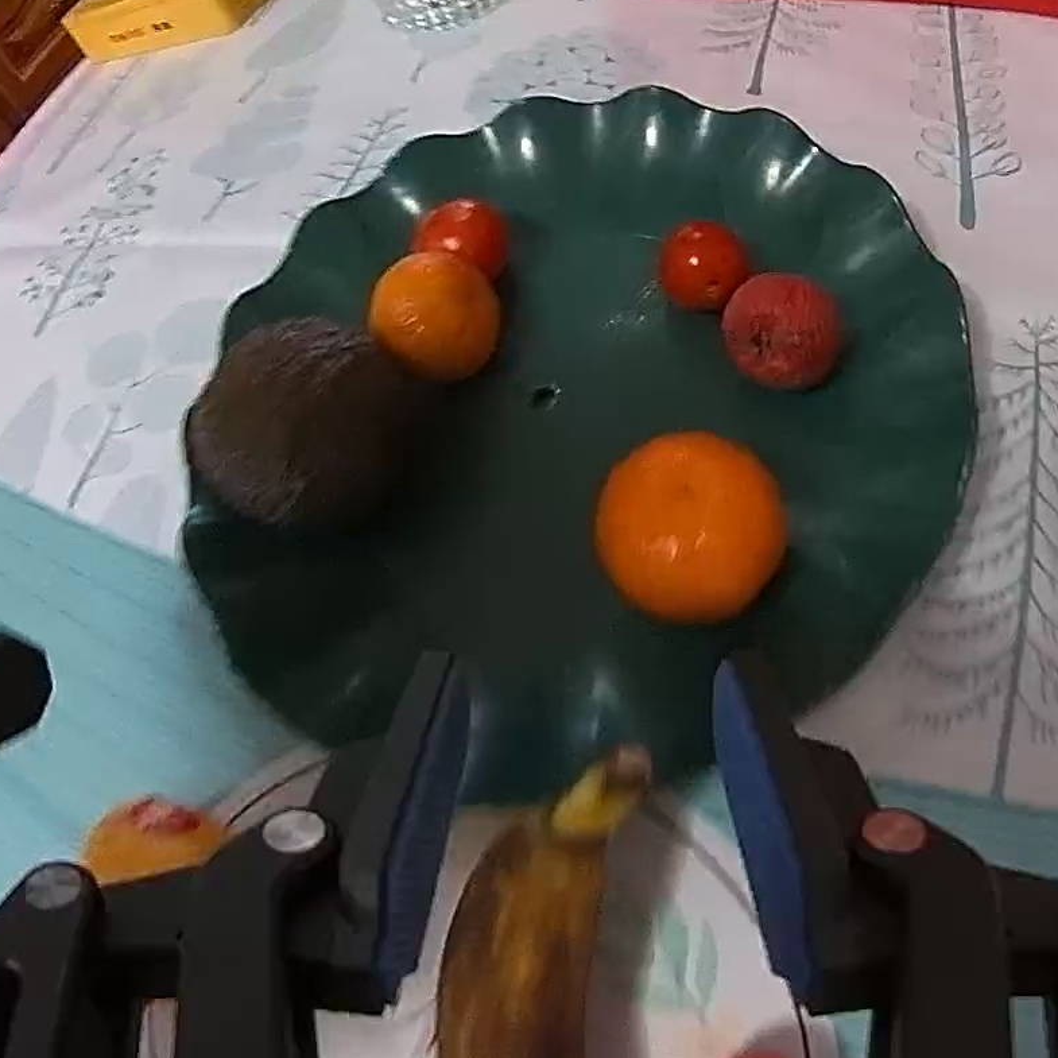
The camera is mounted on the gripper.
**Jaw opening for the small orange at x=688, y=520? (Unit: cm) Round it. Tell me briefly.**
Something like 4cm.

**For this image, determine the depth of the dark green scalloped plate. (Unit: cm) Round it. Tell me briefly.**
23cm.

**Along the viewing direction, how far away is the small orange at x=688, y=520? (Unit: cm) Round it. Tell me briefly.**
Approximately 18cm.

**What distance is the whole banana from the camera at? (Unit: cm) Round it. Tell me briefly.**
Around 15cm.

